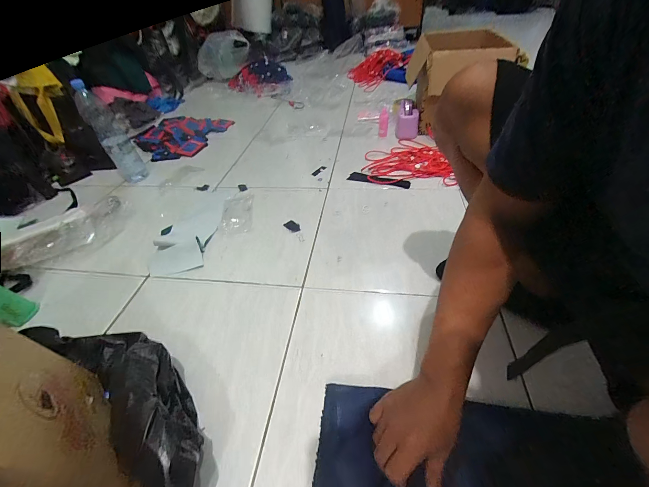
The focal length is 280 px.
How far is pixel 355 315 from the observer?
0.56 m

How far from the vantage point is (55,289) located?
26.53 inches

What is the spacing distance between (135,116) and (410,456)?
5.495 feet

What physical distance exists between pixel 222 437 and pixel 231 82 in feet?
5.99

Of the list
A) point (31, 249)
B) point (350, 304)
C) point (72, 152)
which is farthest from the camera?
point (72, 152)

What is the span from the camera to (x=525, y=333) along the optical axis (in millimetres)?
345

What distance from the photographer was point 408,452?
1.006 ft

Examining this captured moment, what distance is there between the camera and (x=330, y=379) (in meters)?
0.48

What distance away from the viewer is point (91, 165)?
3.760ft

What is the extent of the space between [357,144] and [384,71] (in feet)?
3.13

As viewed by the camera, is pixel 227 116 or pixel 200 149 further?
pixel 227 116

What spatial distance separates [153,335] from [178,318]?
0.177 ft

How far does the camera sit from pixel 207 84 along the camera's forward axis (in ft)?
5.59

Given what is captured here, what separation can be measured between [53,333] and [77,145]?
0.97 m

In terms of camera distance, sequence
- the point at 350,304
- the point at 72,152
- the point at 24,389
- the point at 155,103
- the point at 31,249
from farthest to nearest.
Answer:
1. the point at 155,103
2. the point at 72,152
3. the point at 31,249
4. the point at 350,304
5. the point at 24,389

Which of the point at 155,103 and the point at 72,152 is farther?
the point at 155,103

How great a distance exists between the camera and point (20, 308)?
0.61m

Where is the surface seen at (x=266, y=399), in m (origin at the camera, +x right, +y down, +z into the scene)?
(-0.097, 0.261, 0.464)

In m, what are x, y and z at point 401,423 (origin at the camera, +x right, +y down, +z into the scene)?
(0.090, 0.211, 0.324)

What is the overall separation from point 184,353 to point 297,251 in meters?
0.33

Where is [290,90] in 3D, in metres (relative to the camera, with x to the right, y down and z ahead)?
(-0.208, -0.948, 1.711)

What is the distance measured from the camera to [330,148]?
48.17 inches

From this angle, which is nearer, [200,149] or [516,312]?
[516,312]
